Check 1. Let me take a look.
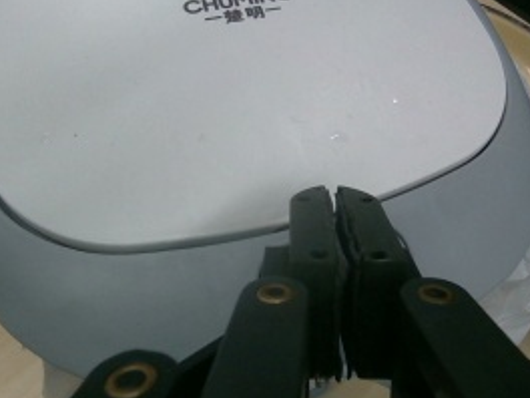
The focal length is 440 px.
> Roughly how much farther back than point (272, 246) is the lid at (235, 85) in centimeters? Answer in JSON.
{"result_cm": 2.2}
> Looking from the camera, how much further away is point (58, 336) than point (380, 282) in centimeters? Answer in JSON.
{"result_cm": 2.6}
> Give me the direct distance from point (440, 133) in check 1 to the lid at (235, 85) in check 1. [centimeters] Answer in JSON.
{"result_cm": 6.4}
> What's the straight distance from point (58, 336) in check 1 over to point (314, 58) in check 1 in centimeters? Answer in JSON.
{"result_cm": 9.8}
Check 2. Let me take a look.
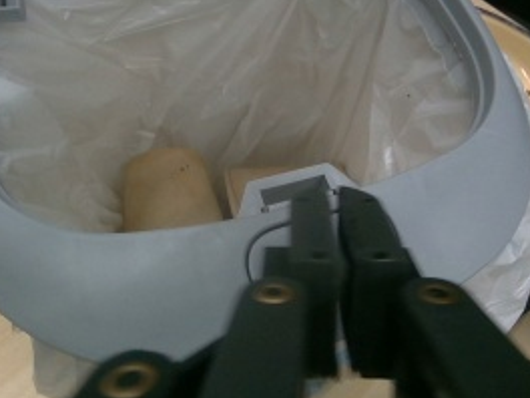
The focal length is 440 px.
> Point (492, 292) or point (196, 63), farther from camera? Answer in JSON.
{"result": "point (196, 63)"}
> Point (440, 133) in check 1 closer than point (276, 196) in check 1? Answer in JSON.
{"result": false}
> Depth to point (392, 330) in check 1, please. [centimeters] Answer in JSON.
{"result_cm": 7.7}
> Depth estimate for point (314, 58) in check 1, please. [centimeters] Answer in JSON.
{"result_cm": 12.6}
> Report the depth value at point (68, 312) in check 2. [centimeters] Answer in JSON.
{"result_cm": 9.2}
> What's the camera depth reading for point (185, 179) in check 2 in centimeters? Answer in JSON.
{"result_cm": 27.5}
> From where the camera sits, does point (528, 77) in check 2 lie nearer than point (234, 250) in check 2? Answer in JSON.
{"result": false}
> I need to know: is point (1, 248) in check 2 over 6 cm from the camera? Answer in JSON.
{"result": true}
